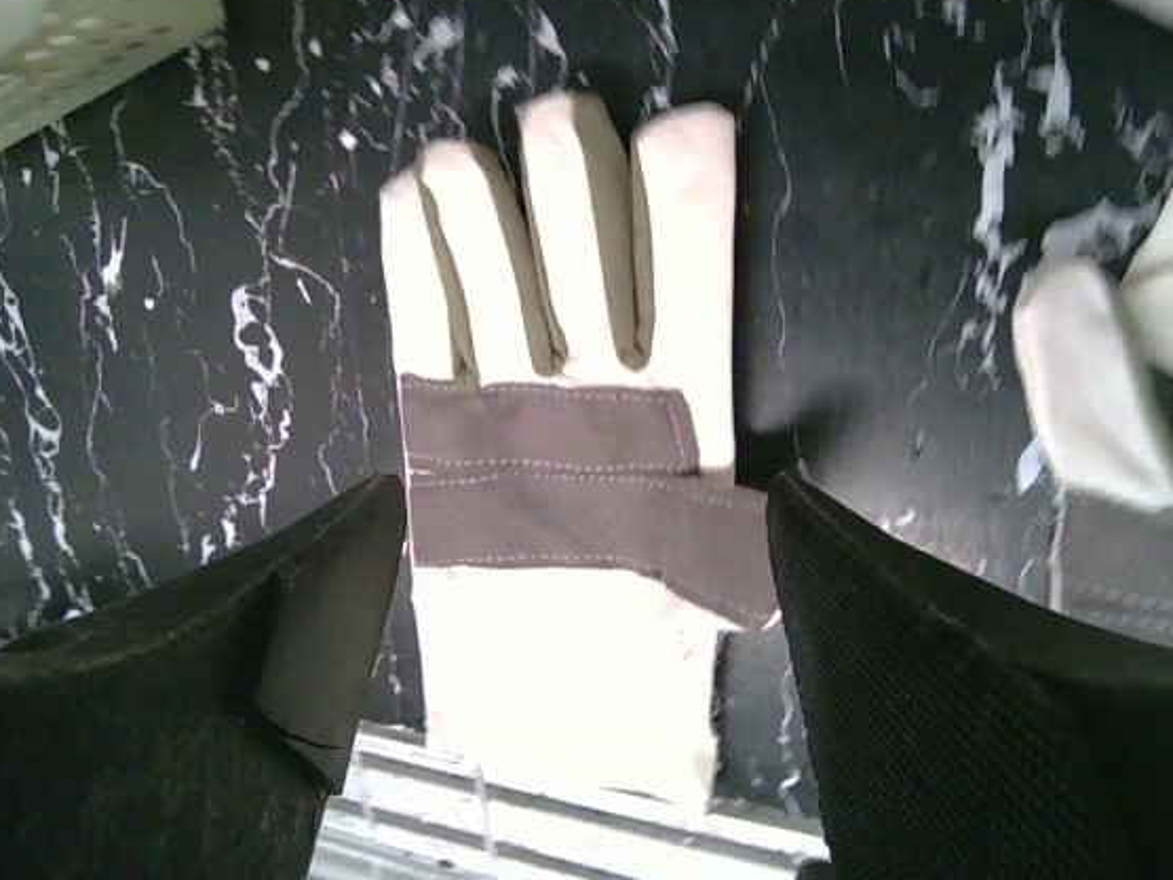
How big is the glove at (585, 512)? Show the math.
Real size ≈ 25.9 cm
Opposite edges: (549, 96), (610, 788)
Size in the image = √((610 - 549)² + (788 - 96)²) = 695 px
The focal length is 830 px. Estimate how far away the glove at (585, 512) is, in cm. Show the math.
Distance = focal length · real size / size in the image = 830 · 25.9 / 695 = 30.9 cm
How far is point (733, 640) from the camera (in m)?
0.299
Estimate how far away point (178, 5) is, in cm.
30.0
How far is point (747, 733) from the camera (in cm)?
30.6
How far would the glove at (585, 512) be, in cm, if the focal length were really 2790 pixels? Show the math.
Distance = focal length · real size / size in the image = 2790 · 25.9 / 695 = 104.0 cm
